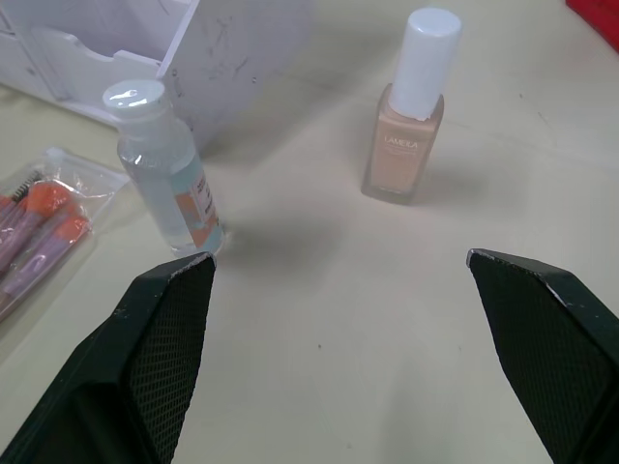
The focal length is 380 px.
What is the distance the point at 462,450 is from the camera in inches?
6.11

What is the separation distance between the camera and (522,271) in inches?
3.08

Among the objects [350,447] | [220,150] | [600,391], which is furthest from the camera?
[220,150]

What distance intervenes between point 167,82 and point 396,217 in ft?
0.50

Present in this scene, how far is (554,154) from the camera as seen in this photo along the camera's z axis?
26.7cm

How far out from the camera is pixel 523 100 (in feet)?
0.99

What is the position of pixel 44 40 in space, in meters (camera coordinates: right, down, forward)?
(-0.168, -0.117, 0.237)

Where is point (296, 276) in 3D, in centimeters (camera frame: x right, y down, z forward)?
(-0.8, 2.8, 20.9)

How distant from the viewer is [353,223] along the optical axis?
231 millimetres

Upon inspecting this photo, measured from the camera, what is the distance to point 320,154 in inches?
10.44

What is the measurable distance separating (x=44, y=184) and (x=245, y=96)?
0.484ft

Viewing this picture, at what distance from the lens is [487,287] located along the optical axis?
9.4 centimetres

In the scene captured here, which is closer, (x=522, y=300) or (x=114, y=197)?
(x=522, y=300)

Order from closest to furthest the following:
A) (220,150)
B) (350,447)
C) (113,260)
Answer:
(350,447) < (113,260) < (220,150)

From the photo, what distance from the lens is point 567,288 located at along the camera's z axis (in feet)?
0.23

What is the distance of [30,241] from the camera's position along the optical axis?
0.704 ft

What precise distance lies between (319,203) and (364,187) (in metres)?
0.03

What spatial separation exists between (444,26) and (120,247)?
0.20 m

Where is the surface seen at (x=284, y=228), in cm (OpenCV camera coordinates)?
(-1.5, 0.1, 22.8)

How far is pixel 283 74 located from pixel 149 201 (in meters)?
0.19

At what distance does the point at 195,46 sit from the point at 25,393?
19.6cm

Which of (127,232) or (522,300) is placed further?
(127,232)

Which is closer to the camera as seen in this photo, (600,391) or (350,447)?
(600,391)
